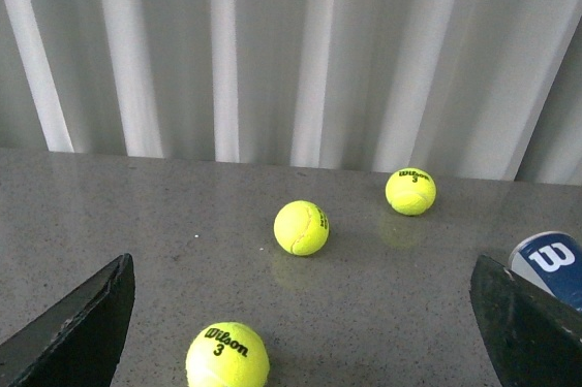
Question: Would the ball at (227, 365) remain out ahead of the end effector after it moves 30 centimetres forward? Write 1 for yes and 0 for no.
Answer: 0

Question: In the left-right direction, how far is the ball at (227, 365) from the fingers?
Answer: 3.4 centimetres to the left to line up with the ball at (227, 365).

